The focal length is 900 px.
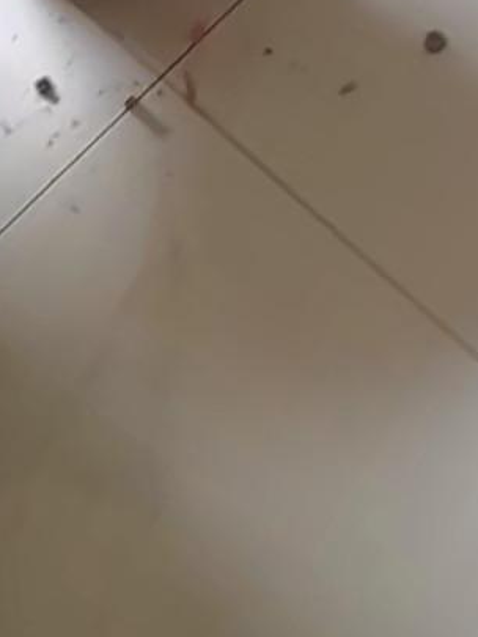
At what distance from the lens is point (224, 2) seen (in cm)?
59.6

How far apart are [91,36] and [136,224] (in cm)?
13.0

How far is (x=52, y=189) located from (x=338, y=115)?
0.737 ft

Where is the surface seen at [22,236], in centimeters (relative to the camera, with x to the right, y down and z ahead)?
(-13.7, -5.2, 56.0)

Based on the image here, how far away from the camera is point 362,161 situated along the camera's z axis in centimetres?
66.3

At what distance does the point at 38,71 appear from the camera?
56.4 centimetres

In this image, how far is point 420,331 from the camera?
1.859 ft

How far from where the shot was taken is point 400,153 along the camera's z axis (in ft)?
2.149

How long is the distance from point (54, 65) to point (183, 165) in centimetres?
10.9

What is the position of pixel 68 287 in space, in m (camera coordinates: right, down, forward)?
(-0.108, -0.020, 0.565)

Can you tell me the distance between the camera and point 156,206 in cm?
57.0

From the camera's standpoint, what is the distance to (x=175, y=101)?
57.2cm

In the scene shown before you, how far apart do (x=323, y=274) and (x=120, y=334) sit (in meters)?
0.132

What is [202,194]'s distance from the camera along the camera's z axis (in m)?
0.572

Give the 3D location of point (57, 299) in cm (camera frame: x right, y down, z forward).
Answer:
(-11.5, -1.3, 56.5)

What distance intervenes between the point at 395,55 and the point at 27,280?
299mm

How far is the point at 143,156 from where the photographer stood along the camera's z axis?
0.568 meters

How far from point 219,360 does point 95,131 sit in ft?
0.543
